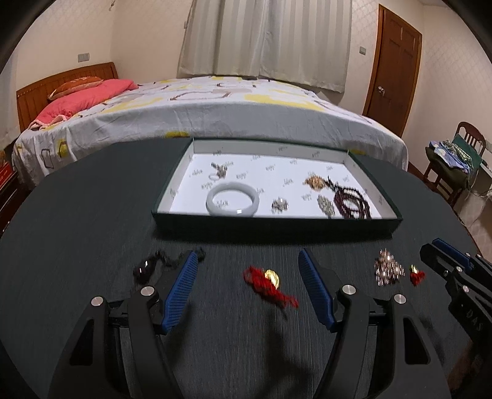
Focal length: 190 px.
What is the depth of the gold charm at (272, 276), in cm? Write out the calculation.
True size ≈ 1.8 cm
Endpoints: (266, 270), (279, 284)
Apparent size = √((279 - 266)² + (284 - 270)²) = 19 px
Distance from the camera = focal length × true size / apparent size = 190 × 1.8 / 19 = 18.0 cm
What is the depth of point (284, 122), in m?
0.489
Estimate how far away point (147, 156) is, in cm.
36.7
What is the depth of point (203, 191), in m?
0.266
